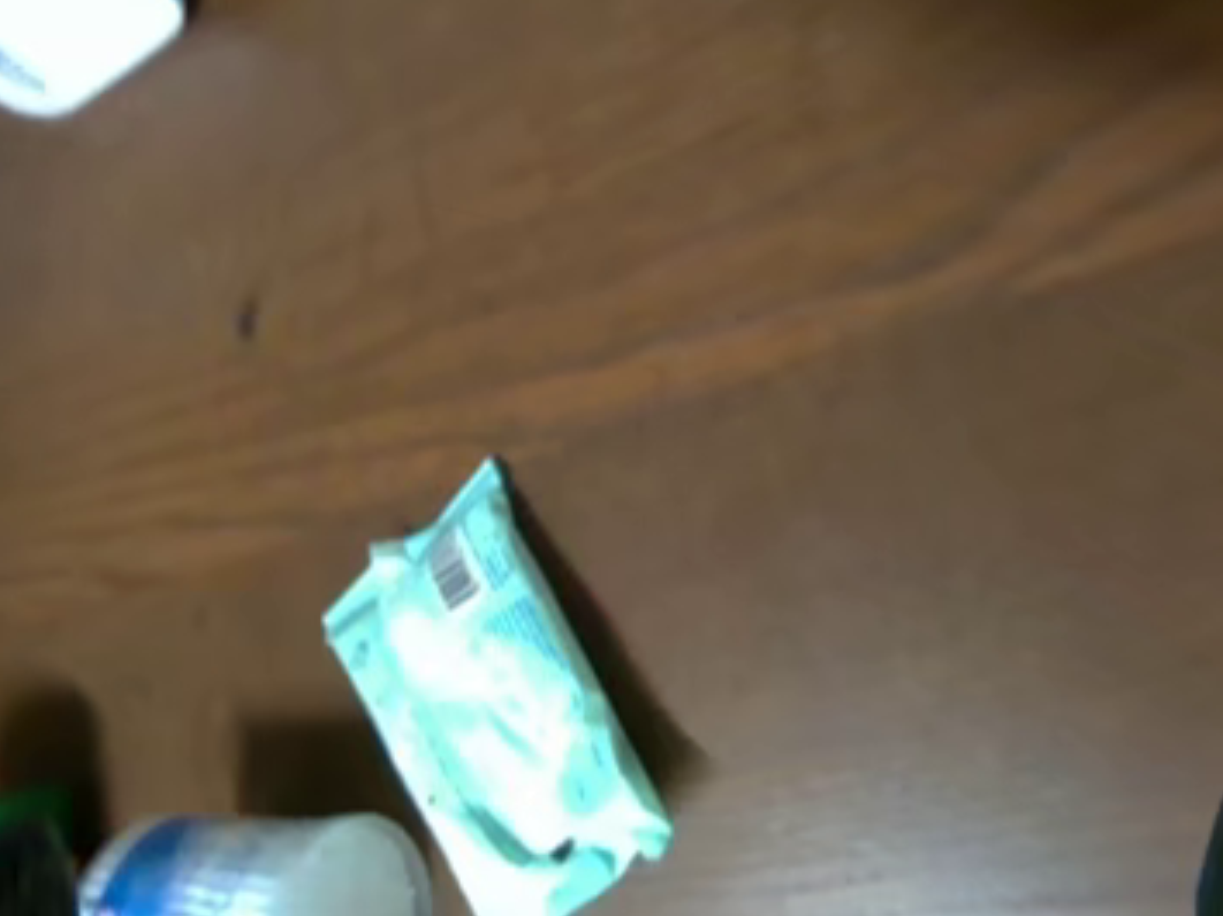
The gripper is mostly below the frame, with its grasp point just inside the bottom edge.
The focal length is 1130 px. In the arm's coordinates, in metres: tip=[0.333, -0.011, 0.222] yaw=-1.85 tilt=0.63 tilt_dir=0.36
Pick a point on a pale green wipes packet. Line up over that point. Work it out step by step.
Pale green wipes packet: at (454, 637)
Where the gripper would land: (955, 666)
Offset right in the image ≈ -0.145 m
Offset up in the image ≈ 0.005 m
Image right, in the arm's axes = (cos(yaw), sin(yaw)) = (cos(-1.85), sin(-1.85)) = (-0.276, -0.961)
Image up, in the arm's axes = (-sin(yaw), cos(yaw)) = (0.961, -0.276)
Move = offset right * image right + offset up * image up = -0.145 * (-0.276, -0.961) + 0.005 * (0.961, -0.276) = (0.045, 0.138) m
New position = tip + move = (0.333, -0.011) + (0.045, 0.138) = (0.378, 0.127) m
Distance to move = sqrt(0.045^2 + 0.138^2) = 0.145 m
Lined up before moving (within 0.02 m)? 0.145 >= 0.02, so no
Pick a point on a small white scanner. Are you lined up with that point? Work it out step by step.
Small white scanner: at (39, 5)
Where the gripper would land: (955, 666)
Offset right in the image ≈ -0.300 m
Offset up in the image ≈ 0.223 m
Image right, in the arm's axes = (cos(yaw), sin(yaw)) = (cos(-1.85), sin(-1.85)) = (-0.276, -0.961)
Image up, in the arm's axes = (-sin(yaw), cos(yaw)) = (0.961, -0.276)
Move = offset right * image right + offset up * image up = -0.300 * (-0.276, -0.961) + 0.223 * (0.961, -0.276) = (0.297, 0.227) m
New position = tip + move = (0.333, -0.011) + (0.297, 0.227) = (0.630, 0.216) m
Distance to move = sqrt(0.297^2 + 0.227^2) = 0.374 m
Lined up (within 0.02 m)? 0.374 >= 0.02, so no
